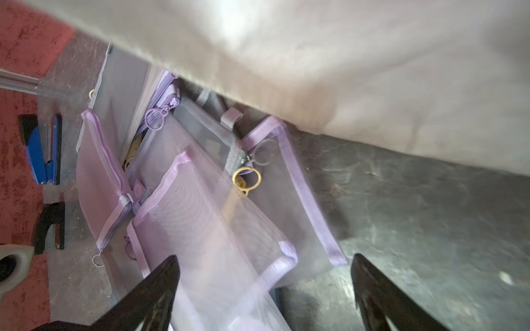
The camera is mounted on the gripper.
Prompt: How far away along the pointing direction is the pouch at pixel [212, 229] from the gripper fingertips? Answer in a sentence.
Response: The gripper's remaining advance to be level with the pouch at pixel [212, 229] is 6.5 centimeters.

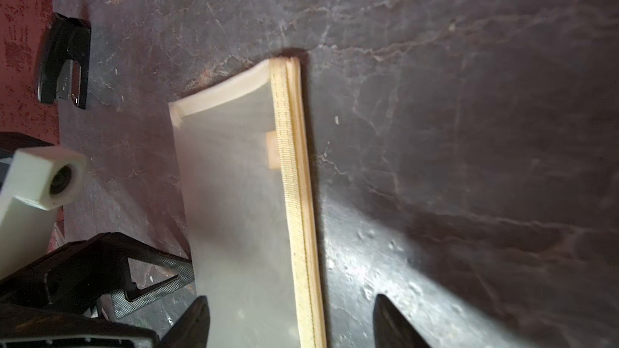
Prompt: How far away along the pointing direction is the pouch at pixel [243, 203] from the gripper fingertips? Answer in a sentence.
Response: The gripper's remaining advance to be level with the pouch at pixel [243, 203] is 8.1 centimeters.

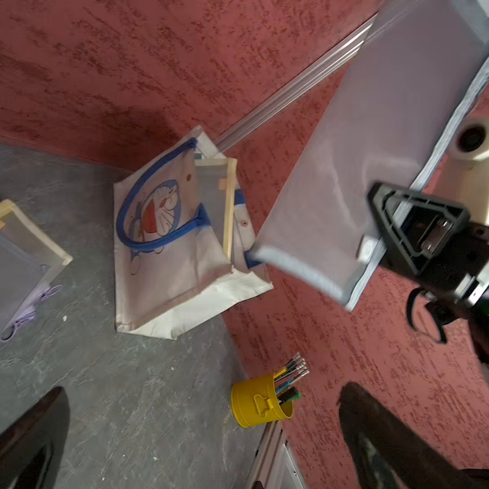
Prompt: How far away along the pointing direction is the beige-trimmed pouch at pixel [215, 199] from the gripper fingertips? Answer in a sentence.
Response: The gripper's remaining advance to be level with the beige-trimmed pouch at pixel [215, 199] is 43.5 centimeters.

